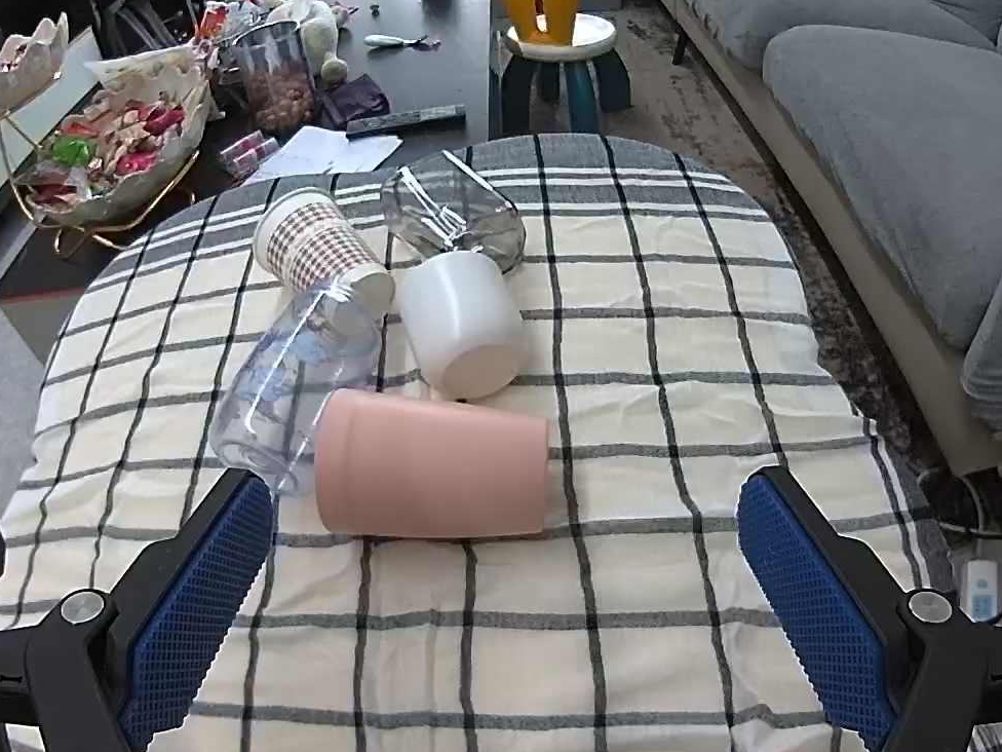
Would the pink cup at <394, 464> go between two walls 98 millimeters apart? Reply YES or NO.
YES
Longest side of the pink cup at <394, 464> — how long?
approximately 107 millimeters
I need the width of the white cup at <457, 311>.
approximately 63 millimeters
Tell me how far into the scene the checked cloth sits, measured from the camera.
approximately 238 millimeters
Can you tell how far the pink cup at <394, 464> is from the camera?
approximately 278 millimeters
